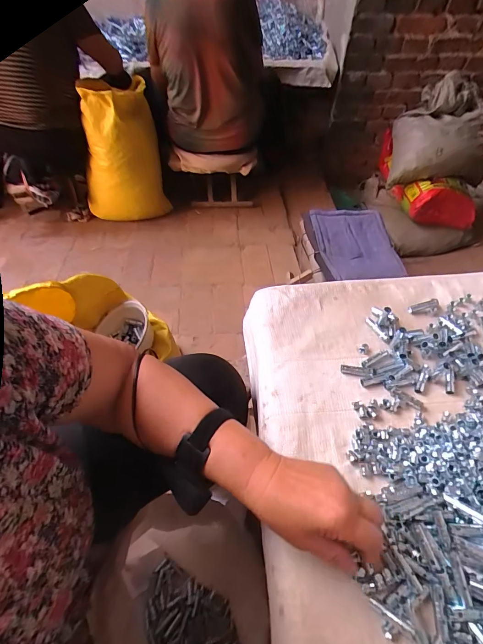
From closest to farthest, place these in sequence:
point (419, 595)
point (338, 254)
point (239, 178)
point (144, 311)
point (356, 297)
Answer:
point (419, 595)
point (356, 297)
point (144, 311)
point (338, 254)
point (239, 178)

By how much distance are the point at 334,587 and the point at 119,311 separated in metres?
0.693

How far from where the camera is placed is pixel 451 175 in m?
1.710

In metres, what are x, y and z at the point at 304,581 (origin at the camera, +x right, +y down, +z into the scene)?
(0.062, 0.259, 0.339)

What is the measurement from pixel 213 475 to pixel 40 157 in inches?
52.65

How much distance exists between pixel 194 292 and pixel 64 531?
1.003 m

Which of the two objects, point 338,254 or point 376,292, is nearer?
point 376,292

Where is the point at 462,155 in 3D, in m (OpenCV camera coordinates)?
(1.066, -0.803, 1.638)

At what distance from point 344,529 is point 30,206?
174.1 centimetres

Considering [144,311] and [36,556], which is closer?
[36,556]

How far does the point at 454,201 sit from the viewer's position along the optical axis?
1.664 metres

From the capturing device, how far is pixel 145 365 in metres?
0.418

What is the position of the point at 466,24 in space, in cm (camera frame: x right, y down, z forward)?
(112.3, -149.0, 169.8)

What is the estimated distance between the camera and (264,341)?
52.0 centimetres

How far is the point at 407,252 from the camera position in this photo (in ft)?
5.876

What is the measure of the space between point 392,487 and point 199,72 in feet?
4.047

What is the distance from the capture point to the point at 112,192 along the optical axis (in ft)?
4.442

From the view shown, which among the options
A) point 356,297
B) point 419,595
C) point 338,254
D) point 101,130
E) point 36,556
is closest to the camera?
point 36,556

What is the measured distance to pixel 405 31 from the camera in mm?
1715

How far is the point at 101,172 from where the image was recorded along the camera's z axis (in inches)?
51.42

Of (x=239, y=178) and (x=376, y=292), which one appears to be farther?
(x=239, y=178)

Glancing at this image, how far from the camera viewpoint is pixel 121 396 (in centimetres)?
41.4

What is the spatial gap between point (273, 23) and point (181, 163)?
988 mm
